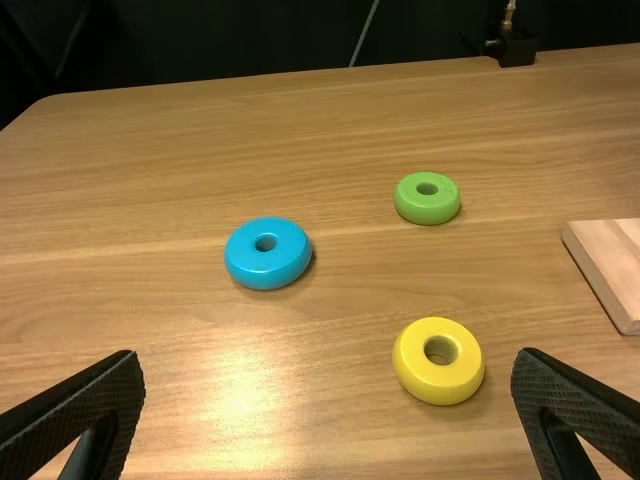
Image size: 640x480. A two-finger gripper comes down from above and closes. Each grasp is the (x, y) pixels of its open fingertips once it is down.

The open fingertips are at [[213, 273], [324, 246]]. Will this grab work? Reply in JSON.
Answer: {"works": true}

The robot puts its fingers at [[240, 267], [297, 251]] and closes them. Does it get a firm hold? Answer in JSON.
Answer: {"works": false, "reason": "too_narrow"}

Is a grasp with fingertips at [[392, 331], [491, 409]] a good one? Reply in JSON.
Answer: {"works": true}

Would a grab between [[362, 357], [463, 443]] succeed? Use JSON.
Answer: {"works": false, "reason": "slips"}

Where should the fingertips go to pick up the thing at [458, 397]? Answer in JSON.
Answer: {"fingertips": [[375, 348], [500, 389]]}

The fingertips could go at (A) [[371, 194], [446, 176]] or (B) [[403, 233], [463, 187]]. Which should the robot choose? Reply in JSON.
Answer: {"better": "B", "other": "slips"}

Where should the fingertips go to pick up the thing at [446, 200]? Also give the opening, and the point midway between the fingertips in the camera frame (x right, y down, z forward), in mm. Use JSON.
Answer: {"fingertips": [[380, 199], [472, 209]], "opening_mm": 73, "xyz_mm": [84, -28, 321]}

